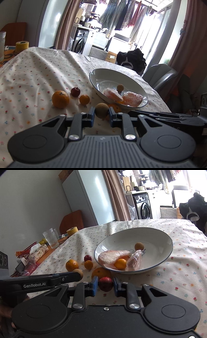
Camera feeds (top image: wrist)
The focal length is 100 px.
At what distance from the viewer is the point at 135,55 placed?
1.241m

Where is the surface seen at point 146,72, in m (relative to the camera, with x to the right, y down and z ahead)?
(0.600, -0.181, 1.179)

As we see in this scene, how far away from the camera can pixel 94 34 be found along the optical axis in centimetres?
237.2

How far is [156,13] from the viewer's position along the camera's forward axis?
1.547 m

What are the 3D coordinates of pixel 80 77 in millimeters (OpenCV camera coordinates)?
(-76, -31, 331)

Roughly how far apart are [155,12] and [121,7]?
97.0cm

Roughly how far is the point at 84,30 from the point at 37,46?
126.7 centimetres

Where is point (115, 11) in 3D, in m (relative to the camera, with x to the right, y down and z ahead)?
(0.304, -1.651, 1.641)

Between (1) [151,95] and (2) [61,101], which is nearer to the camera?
(2) [61,101]

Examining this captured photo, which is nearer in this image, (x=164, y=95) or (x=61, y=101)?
(x=61, y=101)

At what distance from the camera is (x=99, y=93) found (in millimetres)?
237

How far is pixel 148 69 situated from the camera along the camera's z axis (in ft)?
3.829

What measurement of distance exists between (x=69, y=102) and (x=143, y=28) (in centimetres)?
235.7

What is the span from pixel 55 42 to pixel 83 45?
100.8 centimetres

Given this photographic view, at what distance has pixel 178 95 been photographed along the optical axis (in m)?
1.166

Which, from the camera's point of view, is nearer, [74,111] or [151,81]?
[74,111]

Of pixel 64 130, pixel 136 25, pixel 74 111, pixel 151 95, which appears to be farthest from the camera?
pixel 136 25

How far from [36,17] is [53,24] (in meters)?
0.254

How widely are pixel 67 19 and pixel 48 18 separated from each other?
31.6 centimetres

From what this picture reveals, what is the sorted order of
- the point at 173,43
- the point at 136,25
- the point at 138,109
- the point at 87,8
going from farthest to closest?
1. the point at 87,8
2. the point at 136,25
3. the point at 173,43
4. the point at 138,109

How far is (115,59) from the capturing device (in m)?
2.466

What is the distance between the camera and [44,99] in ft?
0.637

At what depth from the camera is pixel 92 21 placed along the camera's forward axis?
2336 mm
